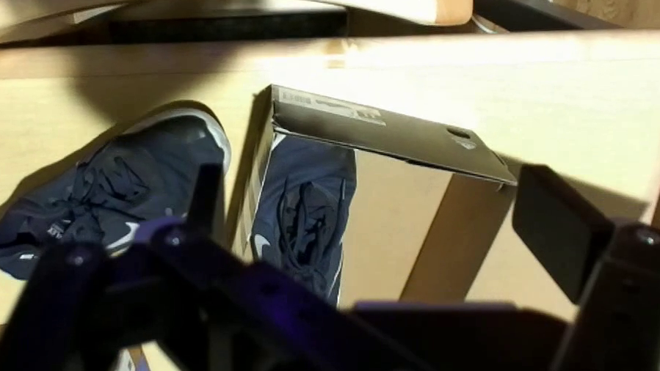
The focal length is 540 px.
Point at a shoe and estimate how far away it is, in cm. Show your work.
Pixel: (125, 188)
Edges: (2, 269), (222, 130)
Span in pixels = √((222 - 2)² + (269 - 130)²) = 260 px
Physical span ≈ 28.1 cm
Depth = focal length × physical span / span in pixels = 540 × 28.1 / 260 = 58.4 cm
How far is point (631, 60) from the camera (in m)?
0.557
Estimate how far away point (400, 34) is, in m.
0.566
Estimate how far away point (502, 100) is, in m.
0.572
